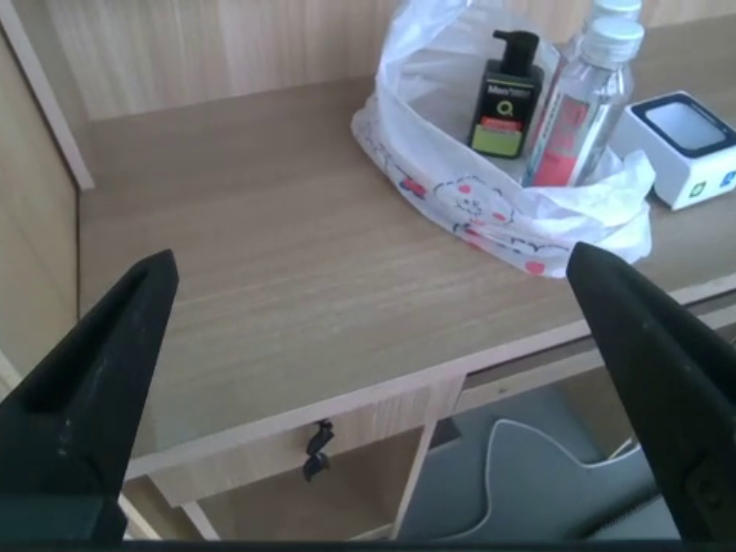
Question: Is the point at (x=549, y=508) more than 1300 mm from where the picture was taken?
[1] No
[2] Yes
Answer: [1] No

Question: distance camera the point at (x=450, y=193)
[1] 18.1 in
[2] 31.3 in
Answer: [1] 18.1 in

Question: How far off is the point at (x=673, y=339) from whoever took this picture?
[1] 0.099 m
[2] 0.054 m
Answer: [1] 0.099 m

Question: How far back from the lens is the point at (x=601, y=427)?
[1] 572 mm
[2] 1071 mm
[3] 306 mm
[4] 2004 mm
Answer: [2] 1071 mm

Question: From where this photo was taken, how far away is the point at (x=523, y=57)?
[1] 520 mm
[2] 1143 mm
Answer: [1] 520 mm

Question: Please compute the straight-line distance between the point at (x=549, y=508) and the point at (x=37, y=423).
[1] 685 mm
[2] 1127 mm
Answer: [2] 1127 mm

